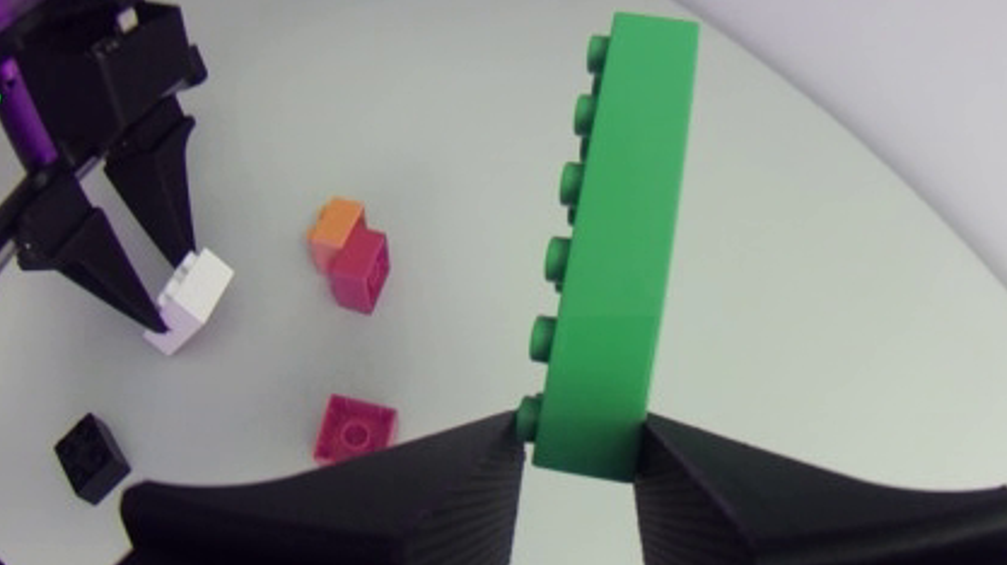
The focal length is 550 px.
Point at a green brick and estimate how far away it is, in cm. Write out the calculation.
Pixel: (619, 235)
Opposite edges: (570, 236), (672, 255)
Apparent size = √((672 - 570)² + (255 - 236)²) = 104 px
Real size ≈ 2.3 cm
Distance from the camera = focal length · real size / apparent size = 550 · 2.3 / 104 = 12.2 cm
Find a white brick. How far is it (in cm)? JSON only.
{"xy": [191, 293], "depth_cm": 19.5}
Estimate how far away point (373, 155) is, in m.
0.338
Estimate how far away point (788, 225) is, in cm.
39.2
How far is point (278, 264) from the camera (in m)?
0.276
